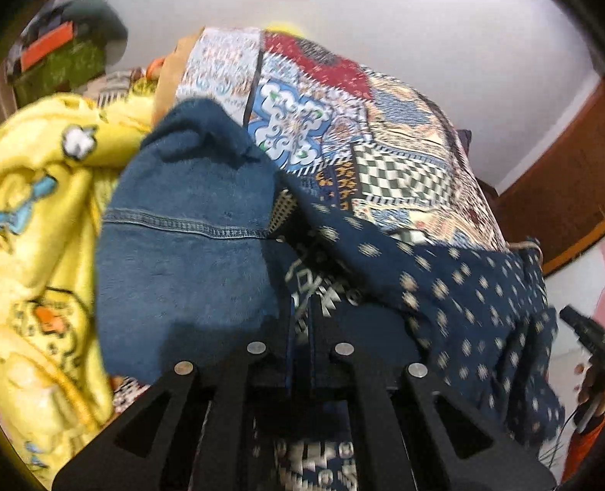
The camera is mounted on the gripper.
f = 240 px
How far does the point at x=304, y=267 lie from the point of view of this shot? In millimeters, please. 167mm
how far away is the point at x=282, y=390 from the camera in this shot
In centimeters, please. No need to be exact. 6cm
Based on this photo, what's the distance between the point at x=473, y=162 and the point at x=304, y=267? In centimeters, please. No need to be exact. 197cm
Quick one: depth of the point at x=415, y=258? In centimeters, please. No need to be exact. 17cm
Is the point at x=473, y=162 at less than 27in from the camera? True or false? False
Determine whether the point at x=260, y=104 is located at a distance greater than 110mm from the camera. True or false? True
